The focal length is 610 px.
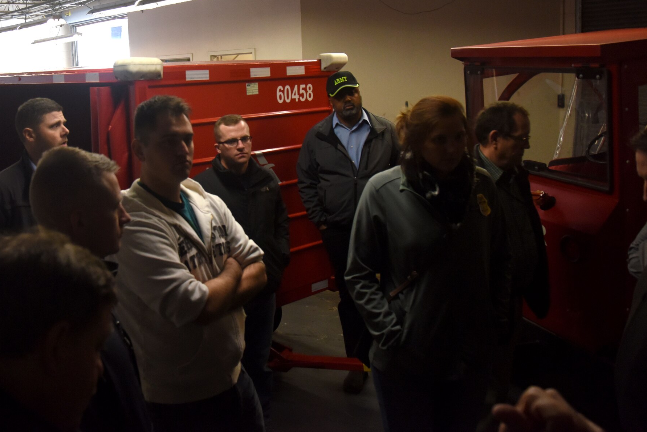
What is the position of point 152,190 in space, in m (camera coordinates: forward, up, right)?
(2.00, 0.08, -0.56)

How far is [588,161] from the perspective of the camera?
3.55 metres

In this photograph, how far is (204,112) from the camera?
155 inches

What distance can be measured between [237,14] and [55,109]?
20.4ft

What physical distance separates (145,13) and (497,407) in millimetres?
12841

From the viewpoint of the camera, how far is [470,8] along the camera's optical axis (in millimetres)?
8028

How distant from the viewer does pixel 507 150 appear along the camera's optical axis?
8.90ft

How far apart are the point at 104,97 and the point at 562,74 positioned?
8.51 feet

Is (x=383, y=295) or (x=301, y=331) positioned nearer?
(x=383, y=295)

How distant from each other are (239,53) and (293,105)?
5.16 m

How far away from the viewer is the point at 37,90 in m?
4.56

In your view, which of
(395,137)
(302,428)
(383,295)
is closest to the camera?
(383,295)

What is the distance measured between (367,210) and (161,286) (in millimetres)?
786

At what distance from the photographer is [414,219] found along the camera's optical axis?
214 centimetres

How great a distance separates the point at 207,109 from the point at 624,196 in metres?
2.51

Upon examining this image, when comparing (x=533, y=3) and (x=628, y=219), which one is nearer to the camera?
(x=628, y=219)

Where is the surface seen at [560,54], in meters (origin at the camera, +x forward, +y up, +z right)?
(3.01, 0.81, 1.18)

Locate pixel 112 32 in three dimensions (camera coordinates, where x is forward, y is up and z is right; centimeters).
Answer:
(2100, 630, -722)

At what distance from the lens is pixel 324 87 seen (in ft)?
15.4

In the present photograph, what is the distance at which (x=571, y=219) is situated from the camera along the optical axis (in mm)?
3064

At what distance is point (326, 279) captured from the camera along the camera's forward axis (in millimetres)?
4619

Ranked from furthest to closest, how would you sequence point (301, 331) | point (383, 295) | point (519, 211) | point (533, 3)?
point (533, 3)
point (301, 331)
point (519, 211)
point (383, 295)

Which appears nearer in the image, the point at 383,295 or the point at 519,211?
the point at 383,295
